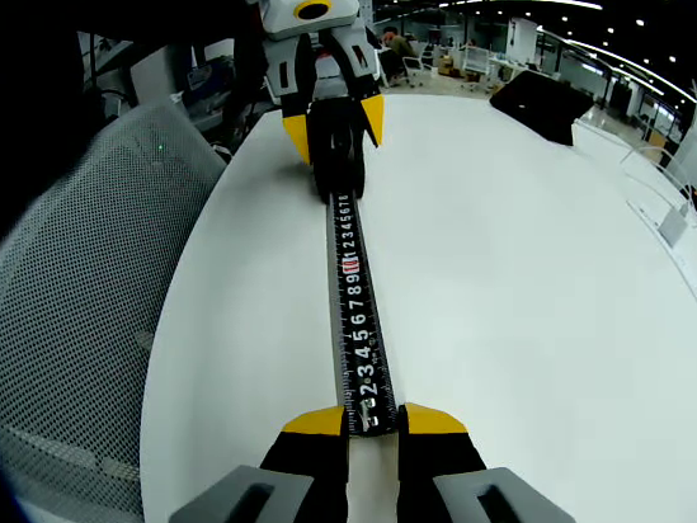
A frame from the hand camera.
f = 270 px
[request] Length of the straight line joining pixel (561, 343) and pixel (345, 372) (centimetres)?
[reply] ~14 centimetres
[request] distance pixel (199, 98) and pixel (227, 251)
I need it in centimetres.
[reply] ~240 centimetres
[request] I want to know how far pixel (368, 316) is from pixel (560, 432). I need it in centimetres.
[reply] ~13 centimetres
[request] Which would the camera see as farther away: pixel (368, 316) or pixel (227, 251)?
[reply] pixel (227, 251)
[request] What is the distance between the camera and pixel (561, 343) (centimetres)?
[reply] ~13 centimetres
